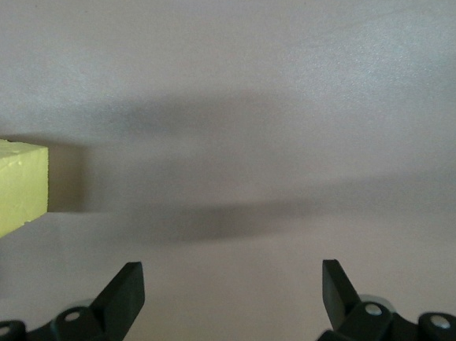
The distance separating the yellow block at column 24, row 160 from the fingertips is 7.1 in.
